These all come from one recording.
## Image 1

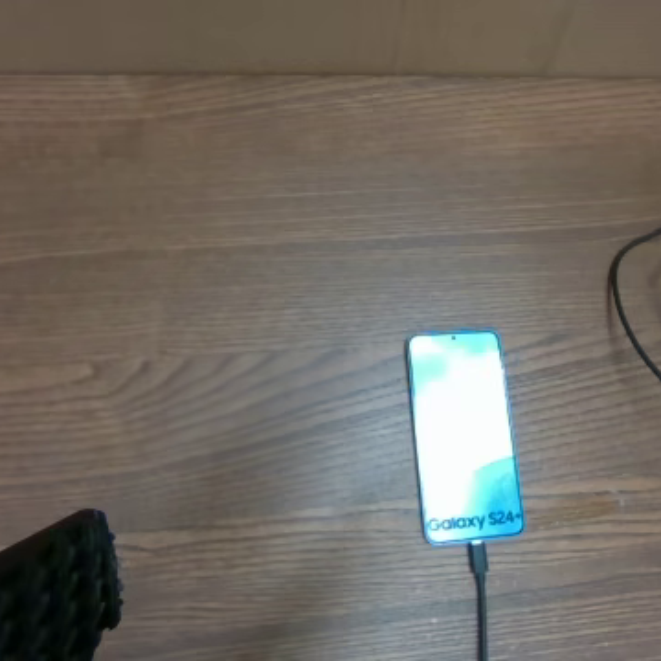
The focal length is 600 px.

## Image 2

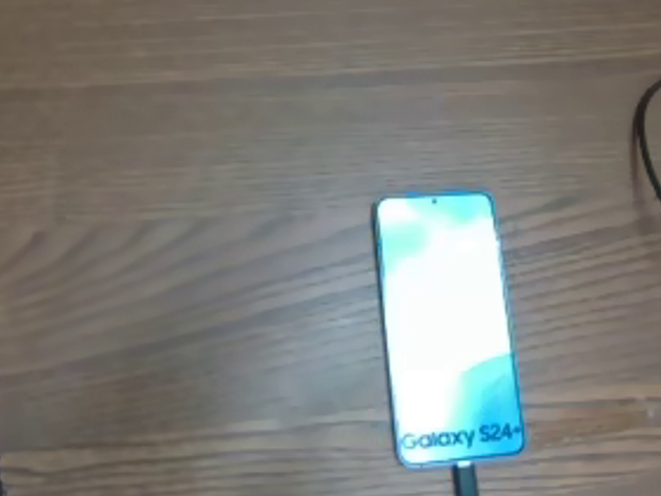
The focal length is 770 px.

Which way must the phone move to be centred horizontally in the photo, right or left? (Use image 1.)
left
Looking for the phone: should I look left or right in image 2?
right
